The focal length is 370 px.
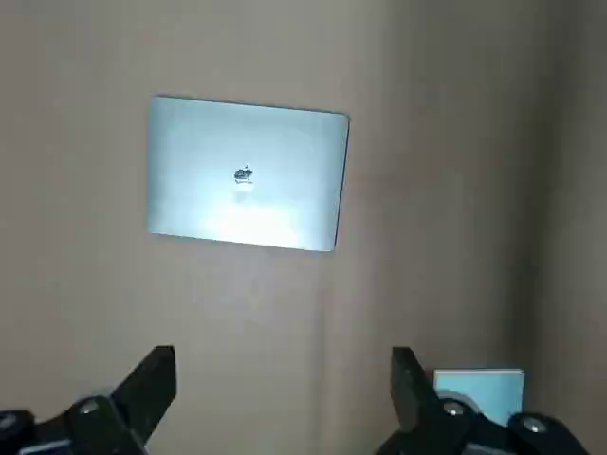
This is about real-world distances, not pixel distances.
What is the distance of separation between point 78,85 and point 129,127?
0.330ft

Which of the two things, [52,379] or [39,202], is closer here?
[39,202]

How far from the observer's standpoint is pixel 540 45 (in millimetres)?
534

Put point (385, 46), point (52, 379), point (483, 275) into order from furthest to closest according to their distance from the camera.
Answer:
point (52, 379) > point (483, 275) > point (385, 46)

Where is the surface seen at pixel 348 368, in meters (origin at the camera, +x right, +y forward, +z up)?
(0.073, 0.621, -0.229)

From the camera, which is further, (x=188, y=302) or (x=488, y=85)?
(x=188, y=302)

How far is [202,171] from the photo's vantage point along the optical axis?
57.6cm

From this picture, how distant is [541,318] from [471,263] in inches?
5.97

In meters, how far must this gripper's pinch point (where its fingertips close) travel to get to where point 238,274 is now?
0.457

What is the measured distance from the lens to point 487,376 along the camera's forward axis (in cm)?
60.6

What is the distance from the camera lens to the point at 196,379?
63.3cm

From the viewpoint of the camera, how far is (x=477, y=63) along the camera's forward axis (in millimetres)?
540

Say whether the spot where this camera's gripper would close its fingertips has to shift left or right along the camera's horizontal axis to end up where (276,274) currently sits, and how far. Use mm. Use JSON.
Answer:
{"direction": "left", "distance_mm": 38}

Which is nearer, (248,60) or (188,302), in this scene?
(248,60)

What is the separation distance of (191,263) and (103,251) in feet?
0.489

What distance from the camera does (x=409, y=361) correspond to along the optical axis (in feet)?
0.411

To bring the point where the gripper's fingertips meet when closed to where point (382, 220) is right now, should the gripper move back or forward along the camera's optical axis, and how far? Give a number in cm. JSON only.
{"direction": "forward", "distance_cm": 42.4}

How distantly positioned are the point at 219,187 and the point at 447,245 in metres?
0.372

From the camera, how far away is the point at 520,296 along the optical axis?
1.949 ft

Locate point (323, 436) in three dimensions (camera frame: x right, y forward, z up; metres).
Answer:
(0.033, 0.643, -0.359)

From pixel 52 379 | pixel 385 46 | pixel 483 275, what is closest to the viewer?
pixel 385 46

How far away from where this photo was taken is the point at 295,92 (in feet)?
1.815

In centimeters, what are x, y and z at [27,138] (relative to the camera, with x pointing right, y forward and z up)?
(-44.3, 58.1, 15.0)

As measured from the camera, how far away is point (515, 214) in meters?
0.574

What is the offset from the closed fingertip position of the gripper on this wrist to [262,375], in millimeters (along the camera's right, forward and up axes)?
(-65, 473, -195)

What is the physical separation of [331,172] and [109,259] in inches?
15.48

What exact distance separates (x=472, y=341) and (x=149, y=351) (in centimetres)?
54.7
